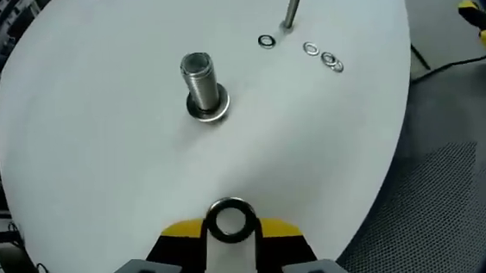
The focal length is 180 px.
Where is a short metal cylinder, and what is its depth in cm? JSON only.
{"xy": [196, 65], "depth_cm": 10.2}
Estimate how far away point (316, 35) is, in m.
0.182
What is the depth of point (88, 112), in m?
0.169
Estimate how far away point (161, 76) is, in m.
0.173
